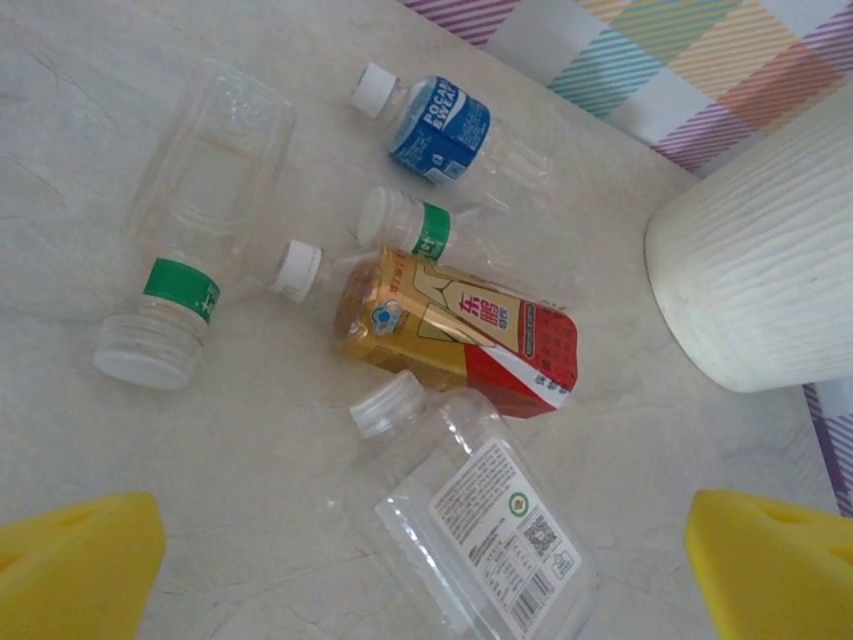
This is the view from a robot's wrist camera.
I'm curious, is the white cap located at (375, 87) narrower than 2 inches?
yes
Which horizontal direction in the frame leads the white cap located at (375, 87) to the white printed label located at (523, 559)?
right
To bring the white cap located at (375, 87) over to the white printed label located at (523, 559), does the robot need to move it down or up in the image?
down
